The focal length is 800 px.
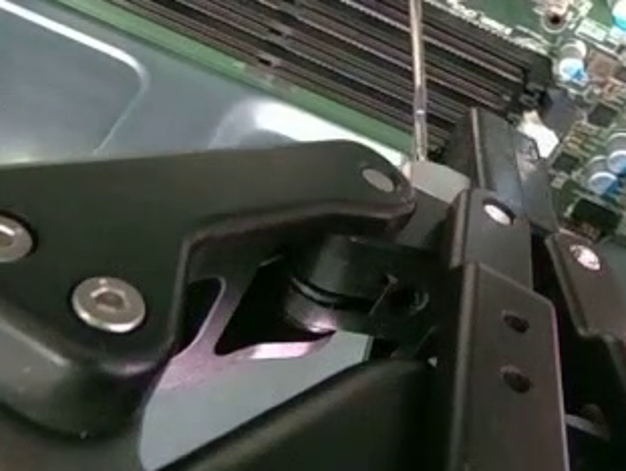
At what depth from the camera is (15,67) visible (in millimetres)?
208

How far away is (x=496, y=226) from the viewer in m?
0.12

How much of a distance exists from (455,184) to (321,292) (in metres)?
0.03

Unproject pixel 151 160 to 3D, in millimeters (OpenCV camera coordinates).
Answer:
(-19, -9, 99)

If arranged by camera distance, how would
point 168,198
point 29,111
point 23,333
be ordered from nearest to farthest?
point 23,333 → point 168,198 → point 29,111

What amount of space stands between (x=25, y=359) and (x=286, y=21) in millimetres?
152

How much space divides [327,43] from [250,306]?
11.5 centimetres

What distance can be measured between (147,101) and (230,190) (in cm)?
12.4

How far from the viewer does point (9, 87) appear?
0.665 ft

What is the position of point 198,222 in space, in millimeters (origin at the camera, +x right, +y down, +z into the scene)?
(-12, -2, 92)

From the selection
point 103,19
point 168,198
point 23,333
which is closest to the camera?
point 23,333

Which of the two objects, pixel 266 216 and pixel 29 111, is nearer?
pixel 266 216

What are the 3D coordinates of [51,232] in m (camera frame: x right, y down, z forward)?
(-0.025, 0.000, 0.083)

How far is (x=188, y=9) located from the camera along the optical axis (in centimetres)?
21.3

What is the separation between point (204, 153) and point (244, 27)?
0.12 m

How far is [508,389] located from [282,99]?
162 mm

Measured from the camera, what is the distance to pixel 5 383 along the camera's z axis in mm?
75

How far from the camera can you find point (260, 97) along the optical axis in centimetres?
22.9

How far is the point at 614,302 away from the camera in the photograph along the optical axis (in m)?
0.11

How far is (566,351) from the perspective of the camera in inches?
4.15

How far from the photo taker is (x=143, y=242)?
86mm

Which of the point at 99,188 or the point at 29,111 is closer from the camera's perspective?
the point at 99,188
